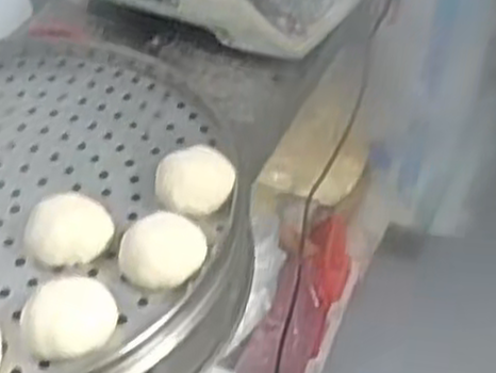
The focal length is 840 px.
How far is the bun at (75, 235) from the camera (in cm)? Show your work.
Endpoints: (24, 230), (115, 230)
Real span ≈ 7.9 cm
Span in pixels = 115 − 24 = 91 px
Depth = focal length × real span / span in pixels = 840 × 7.9 / 91 = 72.9 cm
